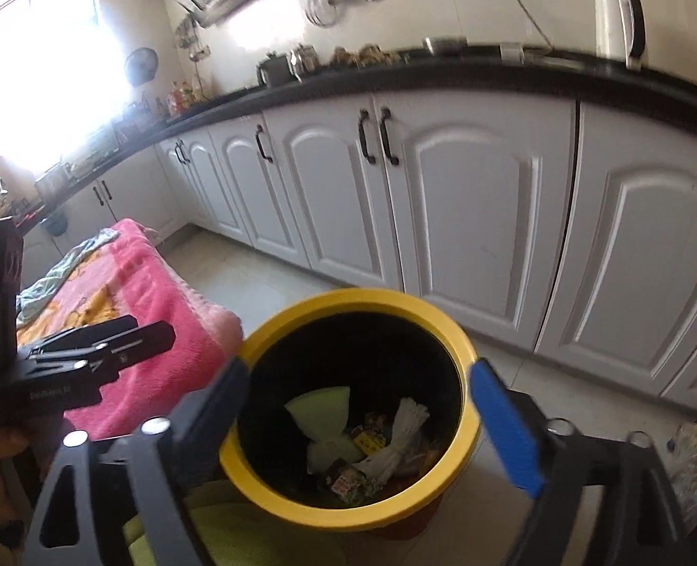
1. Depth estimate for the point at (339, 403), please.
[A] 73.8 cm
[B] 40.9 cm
[B]
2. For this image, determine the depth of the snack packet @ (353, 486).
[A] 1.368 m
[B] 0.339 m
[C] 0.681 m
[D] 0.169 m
[B]
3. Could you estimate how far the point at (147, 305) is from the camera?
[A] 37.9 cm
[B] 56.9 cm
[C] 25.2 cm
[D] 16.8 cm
[A]
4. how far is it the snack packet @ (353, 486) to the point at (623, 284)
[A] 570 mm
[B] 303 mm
[A]
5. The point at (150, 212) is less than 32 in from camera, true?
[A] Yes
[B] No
[B]
